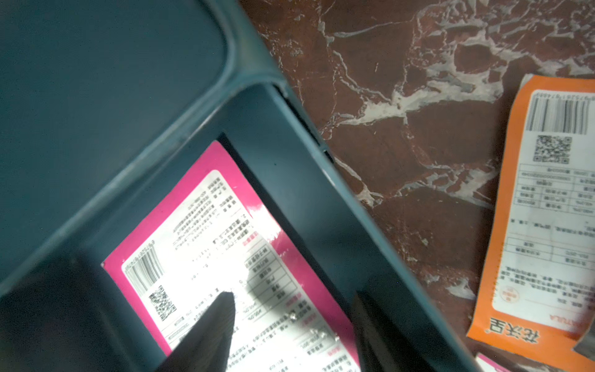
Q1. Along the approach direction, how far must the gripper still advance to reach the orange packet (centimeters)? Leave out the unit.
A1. 2.8

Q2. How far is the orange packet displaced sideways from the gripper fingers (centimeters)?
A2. right by 15.6

